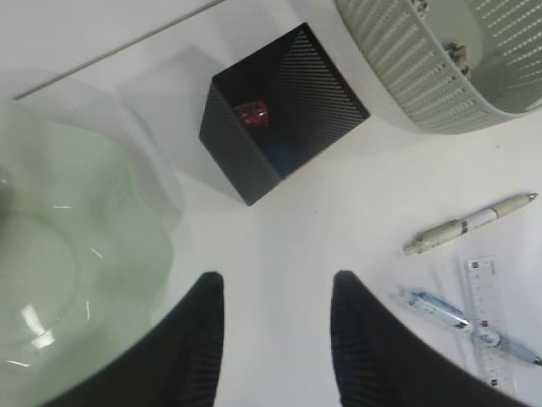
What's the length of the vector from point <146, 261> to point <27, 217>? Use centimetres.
9 centimetres
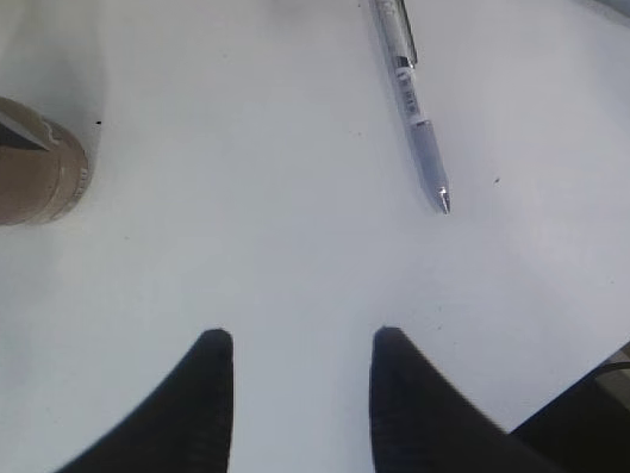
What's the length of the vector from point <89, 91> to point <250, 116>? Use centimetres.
9 centimetres
